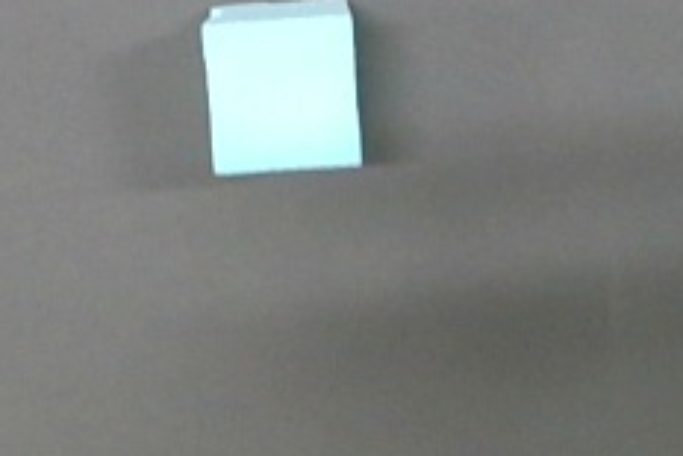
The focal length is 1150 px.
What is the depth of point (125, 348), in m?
0.527
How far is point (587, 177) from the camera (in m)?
0.506
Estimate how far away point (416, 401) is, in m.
0.531
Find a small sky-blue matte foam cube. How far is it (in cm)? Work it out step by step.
Position in the image: (281, 57)
Edges: (211, 92), (355, 81)
Size in the image = √((355 − 211)² + (92 − 81)²) = 144 px
Real size ≈ 5.5 cm
Depth = focal length × real size ÷ size in the image = 1150 × 5.5 ÷ 144 = 43.9 cm
